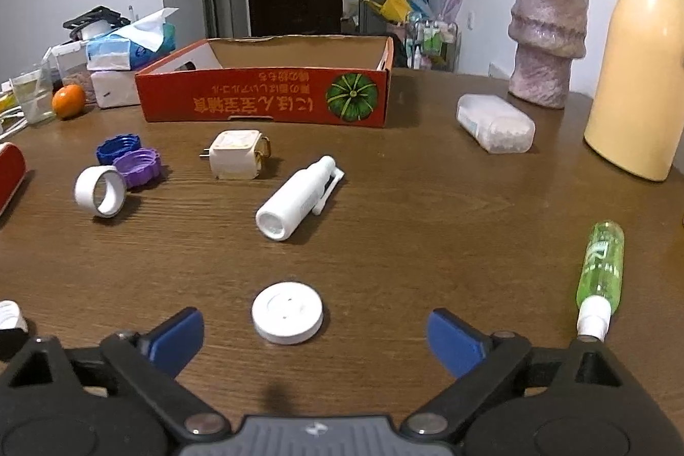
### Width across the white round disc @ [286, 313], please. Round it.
4 centimetres

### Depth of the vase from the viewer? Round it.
42 centimetres

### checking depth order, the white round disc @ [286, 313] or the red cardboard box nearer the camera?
The white round disc

